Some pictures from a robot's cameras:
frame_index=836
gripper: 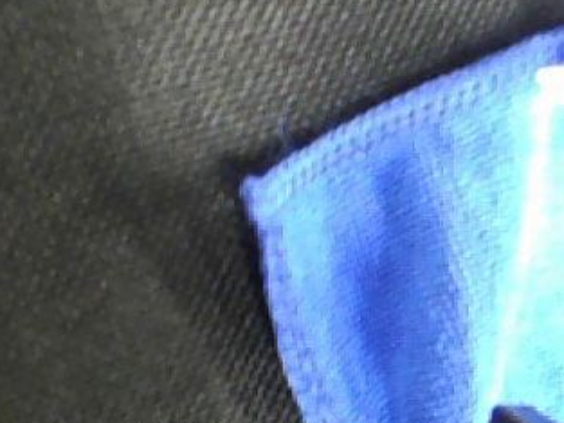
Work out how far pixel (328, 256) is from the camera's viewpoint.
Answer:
It's 134 millimetres away.
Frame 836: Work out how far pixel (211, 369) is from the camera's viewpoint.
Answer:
It's 134 millimetres away.
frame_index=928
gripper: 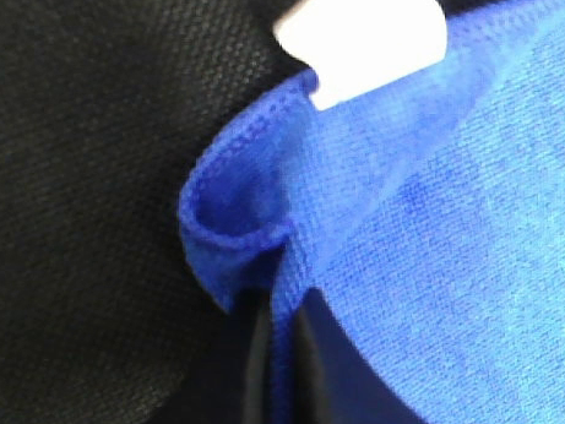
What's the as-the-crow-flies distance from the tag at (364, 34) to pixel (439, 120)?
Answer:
Just about 26 millimetres.
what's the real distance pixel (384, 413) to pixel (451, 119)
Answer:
They're about 73 millimetres apart.
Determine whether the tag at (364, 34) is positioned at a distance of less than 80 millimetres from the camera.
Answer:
no
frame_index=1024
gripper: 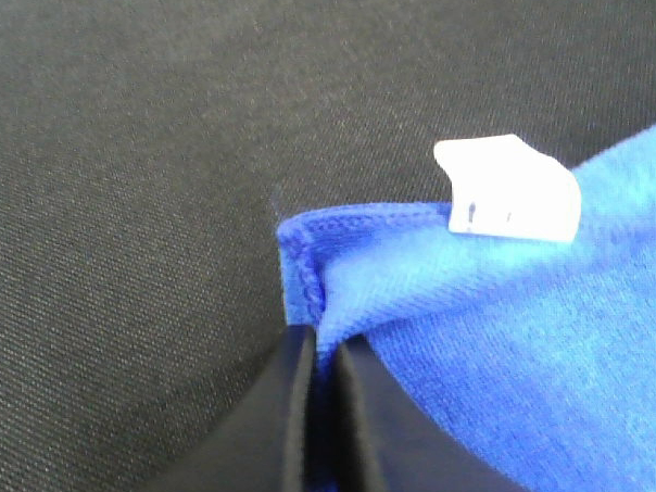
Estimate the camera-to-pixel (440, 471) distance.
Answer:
It's about 67 millimetres away.
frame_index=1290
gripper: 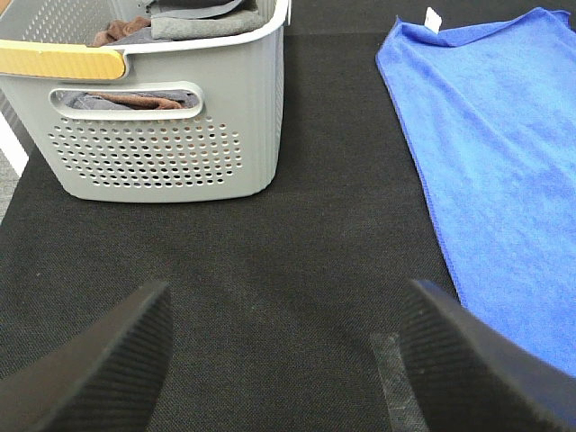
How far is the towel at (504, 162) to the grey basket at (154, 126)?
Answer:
391 millimetres
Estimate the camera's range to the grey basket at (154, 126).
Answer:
Around 397 millimetres.
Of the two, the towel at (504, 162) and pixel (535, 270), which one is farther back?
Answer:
The towel at (504, 162) is farther.
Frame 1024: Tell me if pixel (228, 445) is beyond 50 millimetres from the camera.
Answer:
yes
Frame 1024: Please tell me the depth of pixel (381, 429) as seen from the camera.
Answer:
78 millimetres.
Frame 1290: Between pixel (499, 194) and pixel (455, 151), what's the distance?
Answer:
Looks like 76 millimetres.
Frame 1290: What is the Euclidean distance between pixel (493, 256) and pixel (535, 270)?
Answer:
Around 38 millimetres, point to point.
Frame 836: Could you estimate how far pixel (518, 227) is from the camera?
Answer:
Its depth is about 145 millimetres.
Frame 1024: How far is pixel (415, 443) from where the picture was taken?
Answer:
Approximately 75 millimetres.
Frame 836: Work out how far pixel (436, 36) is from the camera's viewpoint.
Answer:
I'd say 144 millimetres.
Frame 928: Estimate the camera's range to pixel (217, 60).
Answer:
113 millimetres.
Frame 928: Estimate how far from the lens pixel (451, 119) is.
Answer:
130 millimetres from the camera.
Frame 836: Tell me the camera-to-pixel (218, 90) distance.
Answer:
130 millimetres, roughly.
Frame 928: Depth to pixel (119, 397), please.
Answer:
The camera is 118 millimetres from pixel (119, 397).
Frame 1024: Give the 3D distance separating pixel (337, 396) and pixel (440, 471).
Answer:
Straight line: 33 millimetres.
